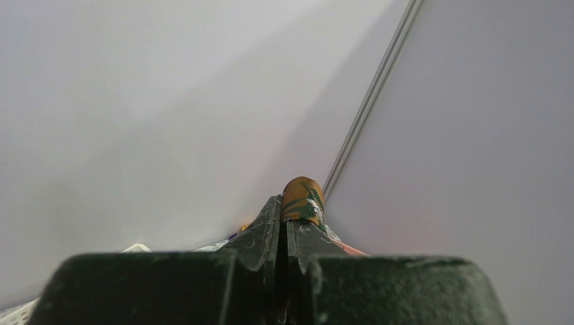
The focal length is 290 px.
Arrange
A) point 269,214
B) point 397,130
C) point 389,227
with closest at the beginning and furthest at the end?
point 269,214 < point 397,130 < point 389,227

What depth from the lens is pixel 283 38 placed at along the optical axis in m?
0.622

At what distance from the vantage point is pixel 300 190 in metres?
0.130

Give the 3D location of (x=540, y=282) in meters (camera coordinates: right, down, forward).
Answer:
(0.587, 0.271, 0.671)

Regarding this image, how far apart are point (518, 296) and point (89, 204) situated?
3.273ft

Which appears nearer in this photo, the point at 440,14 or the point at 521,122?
the point at 521,122

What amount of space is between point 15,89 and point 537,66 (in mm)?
956

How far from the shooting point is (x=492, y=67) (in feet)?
2.251

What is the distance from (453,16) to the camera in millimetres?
734

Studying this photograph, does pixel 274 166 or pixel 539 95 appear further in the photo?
pixel 274 166

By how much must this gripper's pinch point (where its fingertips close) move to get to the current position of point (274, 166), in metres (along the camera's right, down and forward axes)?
(-0.039, -0.017, 0.710)

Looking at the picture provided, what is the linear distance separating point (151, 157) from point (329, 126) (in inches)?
20.70

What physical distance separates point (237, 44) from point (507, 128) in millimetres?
644

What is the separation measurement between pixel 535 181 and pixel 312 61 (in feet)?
1.914

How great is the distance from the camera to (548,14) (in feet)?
1.978

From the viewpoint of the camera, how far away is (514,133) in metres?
0.671

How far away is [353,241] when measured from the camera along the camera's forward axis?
1.063 meters

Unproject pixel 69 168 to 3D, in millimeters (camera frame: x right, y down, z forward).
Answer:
(-387, 6, 508)

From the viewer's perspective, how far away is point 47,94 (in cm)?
42.8

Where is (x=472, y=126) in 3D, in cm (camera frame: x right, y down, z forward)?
(46.9, -9.8, 73.4)

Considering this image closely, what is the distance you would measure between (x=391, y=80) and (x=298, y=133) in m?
0.332

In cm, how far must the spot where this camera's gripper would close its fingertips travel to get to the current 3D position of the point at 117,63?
45.1

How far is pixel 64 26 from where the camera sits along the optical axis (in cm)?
39.6

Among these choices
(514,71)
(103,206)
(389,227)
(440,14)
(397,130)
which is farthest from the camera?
(389,227)

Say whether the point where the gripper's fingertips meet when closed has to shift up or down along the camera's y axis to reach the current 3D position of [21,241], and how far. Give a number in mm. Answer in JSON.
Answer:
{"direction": "down", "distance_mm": 122}

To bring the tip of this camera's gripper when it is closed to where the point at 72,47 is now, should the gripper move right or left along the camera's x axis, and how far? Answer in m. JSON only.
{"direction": "left", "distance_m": 0.309}

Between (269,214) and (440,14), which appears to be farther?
(440,14)
